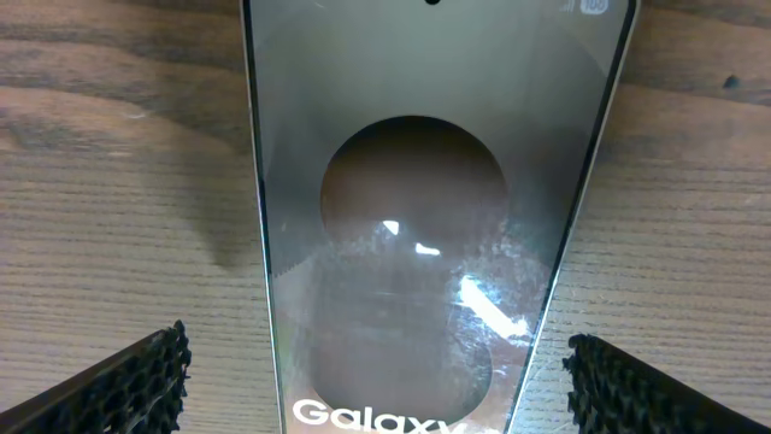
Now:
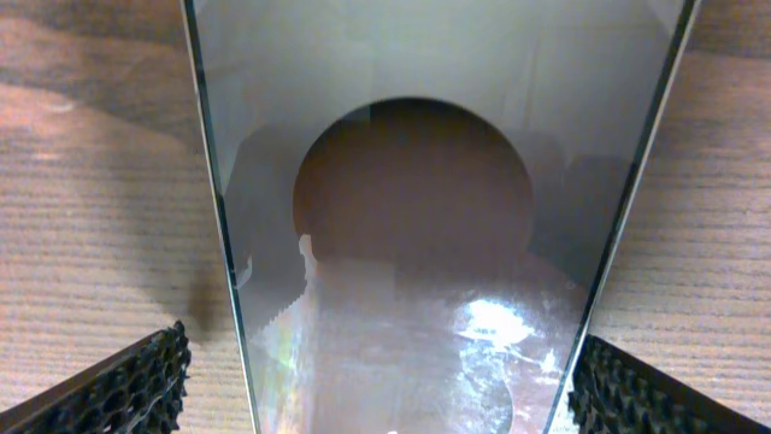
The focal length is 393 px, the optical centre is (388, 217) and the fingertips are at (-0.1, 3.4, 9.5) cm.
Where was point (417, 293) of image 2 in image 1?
[416, 269]
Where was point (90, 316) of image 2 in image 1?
[142, 287]
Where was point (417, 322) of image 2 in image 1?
[416, 292]
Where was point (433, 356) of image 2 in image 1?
[427, 321]
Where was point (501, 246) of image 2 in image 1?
[483, 232]
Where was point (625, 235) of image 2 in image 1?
[577, 223]
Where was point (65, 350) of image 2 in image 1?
[117, 316]
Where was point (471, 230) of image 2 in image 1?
[459, 219]
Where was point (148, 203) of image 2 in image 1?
[199, 193]
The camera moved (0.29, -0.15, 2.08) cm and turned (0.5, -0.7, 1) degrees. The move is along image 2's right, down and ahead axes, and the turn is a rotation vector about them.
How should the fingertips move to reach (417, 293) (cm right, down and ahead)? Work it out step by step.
Match in image 1: (416, 269)
Lens distortion: small
Without the rotation = (416, 269) rotated by (-0.5, 0.7, -1) degrees = (422, 272)
Disparity in y = 272 - 293 = -21 px
Pixels from centre = 272 - 217 = 55 px
Depth = (focal length * move down - pixels from centre * move ahead) / disparity = (393 * (-0.15) - 55 * 2.08) / (-21) = (-58.95 - 114.4) / (-21) = -173.35 / (-21) = 8.3 cm
Right of the camera = (x - centre x) * depth / focal length = (417 - 388) * 8.3 / 393 = 0.6 cm
Down from the camera = (y - centre y) * depth / focal length = (293 - 217) * 8.3 / 393 = 1.6 cm
From the fingertips = (right, down, depth) - fingertips = (0.6, 1.6, 8.3) - (-0.1, 3.4, 9.5) = (0.7, -1.8, -1.2) cm
Between the fingers? no
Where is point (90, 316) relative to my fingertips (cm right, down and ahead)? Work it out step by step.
Match in image 1: (142, 287)
Lens distortion: small
Without the rotation = (142, 287) rotated by (-0.5, 0.7, -1) degrees = (150, 294)
Disparity in x = 150 - 90 = 60 px
Pixels from centre = 150 - 388 = -238 px
Depth = (focal length * move right - pixels from centre * move ahead) / disparity = (393 * 0.29 - (-238) * 2.08) / 60 = (113.97 - (-495.04)) / 60 = 609.01 / 60 = 10.2 cm
Right of the camera = (x - centre x) * depth / focal length = (90 - 388) * 10.2 / 393 = -7.7 cm
Down from the camera = (y - centre y) * depth / focal length = (316 - 217) * 10.2 / 393 = 2.6 cm
From the fingertips = (right, down, depth) - fingertips = (-7.7, 2.6, 10.2) - (-0.1, 3.4, 9.5) = (-7.6, -0.8, 0.7) cm
Between the fingers? no
